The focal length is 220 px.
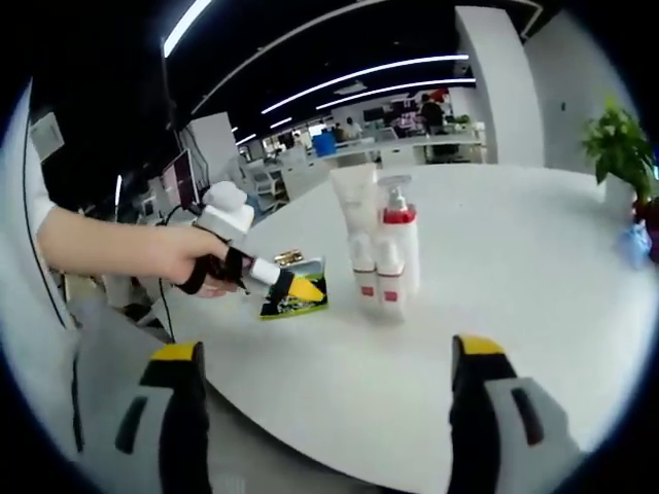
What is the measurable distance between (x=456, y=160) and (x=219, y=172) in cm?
444.3

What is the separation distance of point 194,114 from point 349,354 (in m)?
5.360

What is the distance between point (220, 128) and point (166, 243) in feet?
16.822

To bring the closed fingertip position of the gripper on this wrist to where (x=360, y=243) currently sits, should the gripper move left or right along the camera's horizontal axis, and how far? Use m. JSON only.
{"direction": "right", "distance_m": 0.024}

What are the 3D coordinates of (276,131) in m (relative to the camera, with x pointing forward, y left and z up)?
(4.931, 1.317, 2.963)

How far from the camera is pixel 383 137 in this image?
10.843ft

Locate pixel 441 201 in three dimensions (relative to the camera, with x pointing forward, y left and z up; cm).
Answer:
(54.6, -32.4, 12.6)

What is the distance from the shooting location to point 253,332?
304 mm

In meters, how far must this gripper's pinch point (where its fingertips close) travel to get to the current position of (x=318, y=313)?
0.190

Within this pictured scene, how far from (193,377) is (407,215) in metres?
0.235

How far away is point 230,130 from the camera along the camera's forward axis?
4.112 metres

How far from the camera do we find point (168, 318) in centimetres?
38.2

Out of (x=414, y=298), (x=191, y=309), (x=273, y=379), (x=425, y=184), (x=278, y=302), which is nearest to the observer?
(x=273, y=379)

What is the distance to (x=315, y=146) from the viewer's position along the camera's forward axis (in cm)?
291.9

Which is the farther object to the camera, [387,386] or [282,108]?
[282,108]

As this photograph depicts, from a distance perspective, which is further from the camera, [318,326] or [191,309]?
[191,309]

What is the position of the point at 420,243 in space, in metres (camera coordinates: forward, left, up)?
(0.396, -0.183, 0.004)

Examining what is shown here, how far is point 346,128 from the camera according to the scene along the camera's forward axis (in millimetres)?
4507

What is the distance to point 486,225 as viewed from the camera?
373 mm

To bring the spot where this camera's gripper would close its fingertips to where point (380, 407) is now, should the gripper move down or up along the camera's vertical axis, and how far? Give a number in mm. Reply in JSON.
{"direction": "down", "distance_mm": 103}

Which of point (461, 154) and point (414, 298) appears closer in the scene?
point (414, 298)

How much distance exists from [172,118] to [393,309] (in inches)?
26.42

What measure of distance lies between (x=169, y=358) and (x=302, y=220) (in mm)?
643

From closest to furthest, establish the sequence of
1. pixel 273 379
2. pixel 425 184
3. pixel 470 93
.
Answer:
pixel 273 379 → pixel 425 184 → pixel 470 93

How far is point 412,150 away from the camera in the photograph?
2.071 meters

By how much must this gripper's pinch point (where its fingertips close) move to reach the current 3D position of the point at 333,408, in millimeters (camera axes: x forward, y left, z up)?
(48, 5, -112)

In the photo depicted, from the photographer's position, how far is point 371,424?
14.9cm
